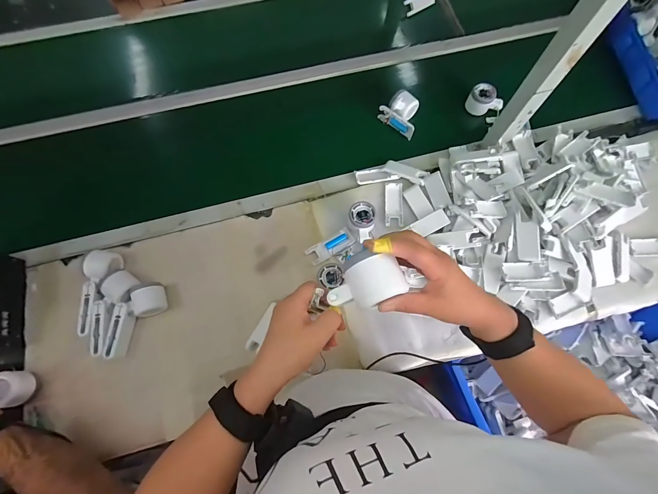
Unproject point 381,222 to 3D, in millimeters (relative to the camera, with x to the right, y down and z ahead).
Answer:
(115, -53, 691)

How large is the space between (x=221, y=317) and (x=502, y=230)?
0.59 meters

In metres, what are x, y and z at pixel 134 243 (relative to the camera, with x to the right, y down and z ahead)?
(-0.412, -0.008, 0.664)

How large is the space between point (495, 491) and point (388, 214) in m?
0.54

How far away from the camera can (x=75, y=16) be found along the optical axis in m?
0.86

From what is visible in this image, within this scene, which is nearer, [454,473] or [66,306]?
[454,473]

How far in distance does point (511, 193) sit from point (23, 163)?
1263mm

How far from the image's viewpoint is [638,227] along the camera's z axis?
70.5 centimetres

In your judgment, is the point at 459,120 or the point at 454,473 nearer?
the point at 454,473

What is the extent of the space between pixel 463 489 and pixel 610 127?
37.33 inches

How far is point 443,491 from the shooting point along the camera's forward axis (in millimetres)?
214

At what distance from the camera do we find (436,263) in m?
0.31

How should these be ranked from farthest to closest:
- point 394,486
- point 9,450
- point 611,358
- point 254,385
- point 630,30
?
point 630,30, point 611,358, point 9,450, point 254,385, point 394,486

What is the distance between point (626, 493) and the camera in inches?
8.37

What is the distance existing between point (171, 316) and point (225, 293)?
11.4 centimetres

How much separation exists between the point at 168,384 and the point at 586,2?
3.008ft

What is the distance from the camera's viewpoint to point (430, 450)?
0.24 metres

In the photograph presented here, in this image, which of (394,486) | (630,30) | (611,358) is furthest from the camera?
(630,30)

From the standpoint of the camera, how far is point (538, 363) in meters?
0.34

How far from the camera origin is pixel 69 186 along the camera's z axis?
99.6cm

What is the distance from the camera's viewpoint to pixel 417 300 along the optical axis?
32.5 centimetres

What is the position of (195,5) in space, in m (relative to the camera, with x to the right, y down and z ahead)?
(-0.392, -0.708, 0.918)

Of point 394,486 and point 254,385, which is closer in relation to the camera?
point 394,486
